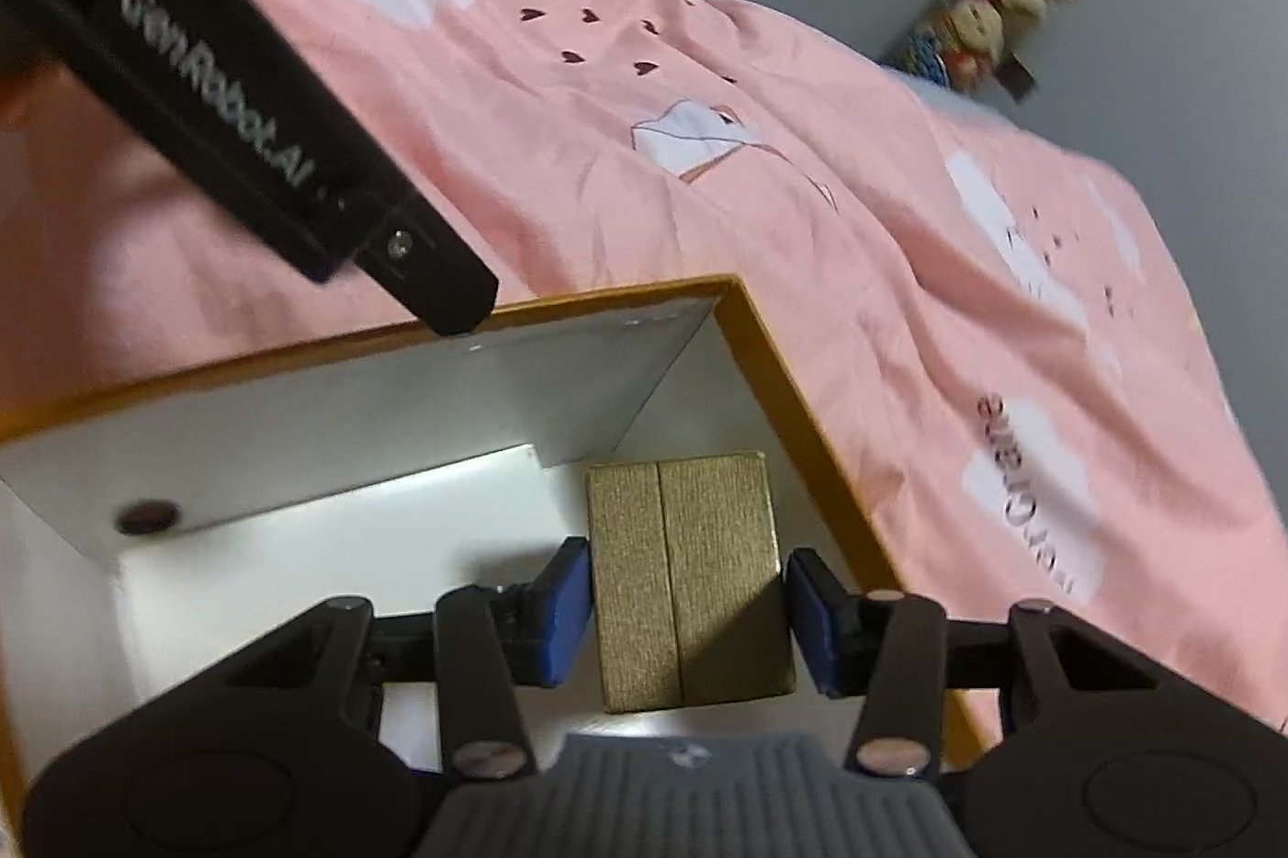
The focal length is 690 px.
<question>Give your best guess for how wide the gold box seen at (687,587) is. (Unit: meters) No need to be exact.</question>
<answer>Approx. 0.04m</answer>
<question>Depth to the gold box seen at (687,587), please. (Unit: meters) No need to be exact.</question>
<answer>Approx. 0.13m</answer>
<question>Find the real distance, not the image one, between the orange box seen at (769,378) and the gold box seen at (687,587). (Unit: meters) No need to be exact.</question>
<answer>Approx. 0.08m</answer>
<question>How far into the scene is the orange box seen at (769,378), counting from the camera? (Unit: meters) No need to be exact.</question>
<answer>Approx. 0.19m</answer>
